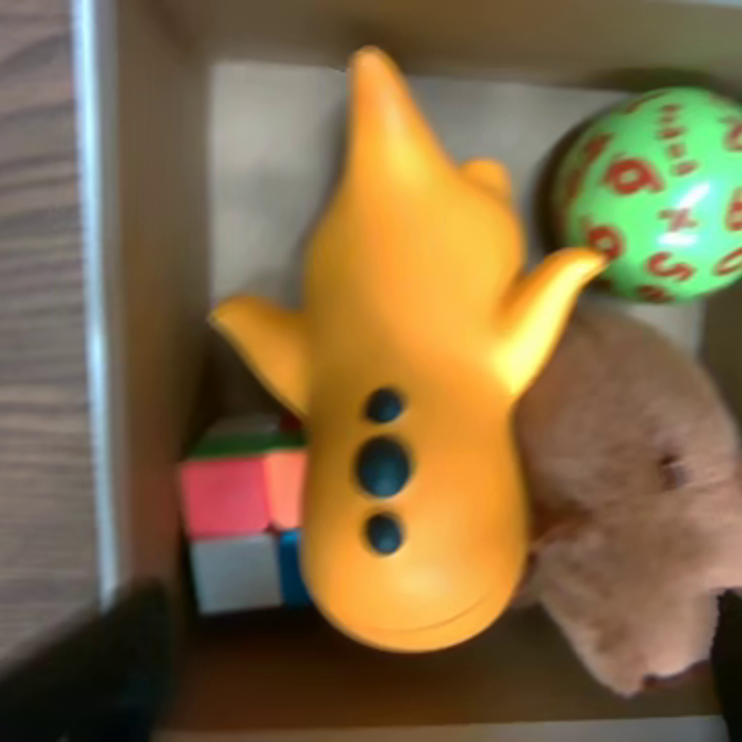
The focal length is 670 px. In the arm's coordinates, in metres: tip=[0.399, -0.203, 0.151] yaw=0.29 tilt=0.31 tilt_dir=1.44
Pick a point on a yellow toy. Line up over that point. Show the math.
Yellow toy: pixel (400, 363)
Going straight down, the gripper lands at: (412, 486)
Offset right in the image ~ -0.002 m
Offset up in the image ~ 0.026 m
Image right, in the arm's axes = (cos(yaw), sin(yaw)) = (cos(0.29), sin(0.29)) = (0.958, 0.286)
Image up, in the arm's axes = (-sin(yaw), cos(yaw)) = (-0.286, 0.958)
Move = offset right * image right + offset up * image up = -0.002 * (0.958, 0.286) + 0.026 * (-0.286, 0.958) = (-0.009, 0.024) m
New position = tip + move = (0.399, -0.203) + (-0.009, 0.024) = (0.390, -0.179) m
Length of the move = sqrt((-0.009)**2 + 0.024**2) = 0.026 m
Already lined up (within 0.02 m)? 0.026 >= 0.02, so no
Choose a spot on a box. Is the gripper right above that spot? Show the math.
Box: pixel (209, 73)
Going straight down, the gripper lands at: (412, 486)
Offset right in the image ~ -0.058 m
Offset up in the image ~ 0.108 m
Image right, in the arm's axes = (cos(yaw), sin(yaw)) = (cos(0.29), sin(0.29)) = (0.958, 0.286)
Image up, in the arm's axes = (-sin(yaw), cos(yaw)) = (-0.286, 0.958)
Move = offset right * image right + offset up * image up = -0.058 * (0.958, 0.286) + 0.108 * (-0.286, 0.958) = (-0.086, 0.087) m
New position = tip + move = (0.399, -0.203) + (-0.086, 0.087) = (0.313, -0.116) m
Length of the move = sqrt((-0.086)**2 + 0.087**2) = 0.122 m
Lined up (within 0.02 m)? 0.122 >= 0.02, so no
